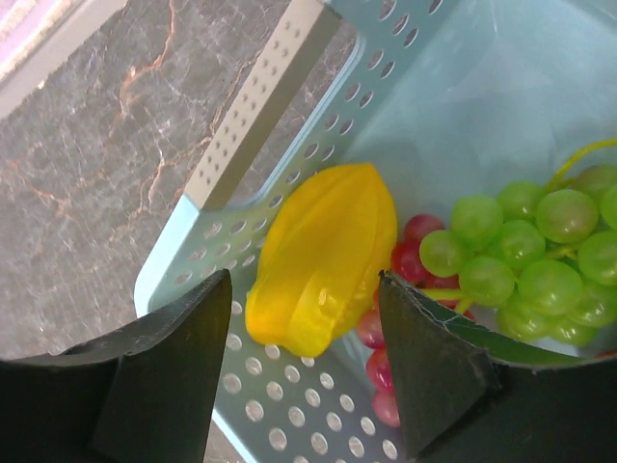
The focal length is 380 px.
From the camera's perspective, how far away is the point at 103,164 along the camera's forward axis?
0.285 metres

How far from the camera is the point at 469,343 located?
78 mm

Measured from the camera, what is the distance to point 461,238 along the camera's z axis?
0.472 ft

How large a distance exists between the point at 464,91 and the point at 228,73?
13.4cm

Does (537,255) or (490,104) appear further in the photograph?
(490,104)

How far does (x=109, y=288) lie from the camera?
0.304m

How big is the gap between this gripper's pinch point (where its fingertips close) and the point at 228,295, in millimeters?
30

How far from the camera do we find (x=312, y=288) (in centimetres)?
16.1

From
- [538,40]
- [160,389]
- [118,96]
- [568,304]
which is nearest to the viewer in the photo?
[160,389]

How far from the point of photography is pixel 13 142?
1.098ft

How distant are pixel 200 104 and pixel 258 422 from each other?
18.5cm

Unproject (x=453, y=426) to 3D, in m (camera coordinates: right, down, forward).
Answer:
(0.029, 0.039, 0.075)

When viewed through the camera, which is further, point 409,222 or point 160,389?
point 409,222

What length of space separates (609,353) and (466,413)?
0.417 feet

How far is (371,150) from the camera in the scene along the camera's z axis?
7.38 inches

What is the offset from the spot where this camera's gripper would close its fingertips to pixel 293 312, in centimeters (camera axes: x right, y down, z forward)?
(-0.5, 1.8, 1.6)

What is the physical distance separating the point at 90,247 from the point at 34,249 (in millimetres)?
85

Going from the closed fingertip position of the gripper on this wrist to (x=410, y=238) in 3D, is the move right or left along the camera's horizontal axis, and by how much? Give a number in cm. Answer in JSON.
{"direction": "right", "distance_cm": 4.7}

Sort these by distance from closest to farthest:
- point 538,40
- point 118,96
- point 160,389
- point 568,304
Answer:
point 160,389, point 568,304, point 538,40, point 118,96

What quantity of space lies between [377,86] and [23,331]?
0.418 m

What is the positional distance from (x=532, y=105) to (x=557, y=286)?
0.077 m

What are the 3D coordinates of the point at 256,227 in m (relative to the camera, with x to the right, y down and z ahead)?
(-0.024, -0.003, 0.176)

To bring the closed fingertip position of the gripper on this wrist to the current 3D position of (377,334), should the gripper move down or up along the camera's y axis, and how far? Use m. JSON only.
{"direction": "down", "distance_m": 0.028}

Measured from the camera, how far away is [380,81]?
16.1 centimetres

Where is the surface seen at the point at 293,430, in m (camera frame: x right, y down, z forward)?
(-0.007, 0.093, 0.176)

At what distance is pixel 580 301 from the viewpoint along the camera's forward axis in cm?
12.6

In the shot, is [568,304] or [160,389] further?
[568,304]
